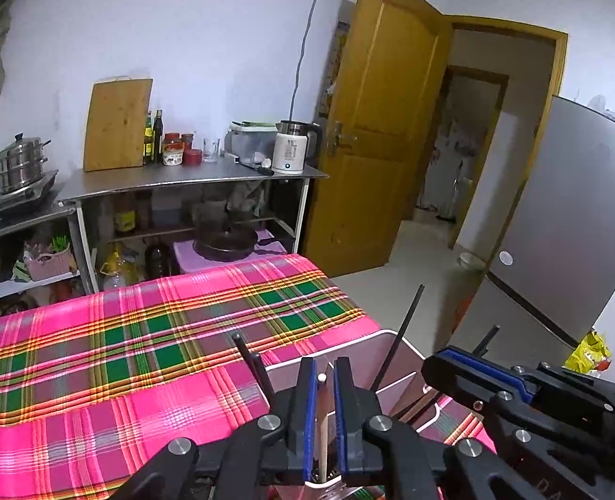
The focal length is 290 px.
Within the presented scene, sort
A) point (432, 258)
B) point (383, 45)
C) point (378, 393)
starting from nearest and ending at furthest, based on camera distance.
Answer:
point (378, 393), point (383, 45), point (432, 258)

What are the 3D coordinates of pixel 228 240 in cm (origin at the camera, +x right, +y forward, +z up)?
(-37.3, 133.1, 5.1)

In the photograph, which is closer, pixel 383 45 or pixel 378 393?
pixel 378 393

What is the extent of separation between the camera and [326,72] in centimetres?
155.2

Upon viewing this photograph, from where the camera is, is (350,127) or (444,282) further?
(444,282)

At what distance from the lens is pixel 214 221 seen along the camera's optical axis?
4.758 ft

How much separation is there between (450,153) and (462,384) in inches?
154.63

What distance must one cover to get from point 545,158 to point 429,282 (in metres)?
1.543

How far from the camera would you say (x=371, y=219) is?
1.853m

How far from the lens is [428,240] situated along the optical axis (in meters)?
2.935

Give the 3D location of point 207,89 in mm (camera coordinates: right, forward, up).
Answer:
(-520, 1268, 841)

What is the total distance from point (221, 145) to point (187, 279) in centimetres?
115.5

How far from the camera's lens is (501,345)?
36.66 inches

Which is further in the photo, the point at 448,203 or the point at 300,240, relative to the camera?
the point at 448,203

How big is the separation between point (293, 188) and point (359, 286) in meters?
0.786

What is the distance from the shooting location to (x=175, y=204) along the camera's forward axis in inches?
53.23

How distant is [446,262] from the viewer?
2.537 metres

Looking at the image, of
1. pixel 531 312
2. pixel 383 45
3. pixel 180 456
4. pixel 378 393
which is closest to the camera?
pixel 180 456

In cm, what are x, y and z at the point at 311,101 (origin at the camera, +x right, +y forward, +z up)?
(1.3, 161.7, 91.7)

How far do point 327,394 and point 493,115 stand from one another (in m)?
3.077

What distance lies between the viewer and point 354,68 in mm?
1239

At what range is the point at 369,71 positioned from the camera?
1285 mm

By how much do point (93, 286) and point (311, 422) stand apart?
1.278m
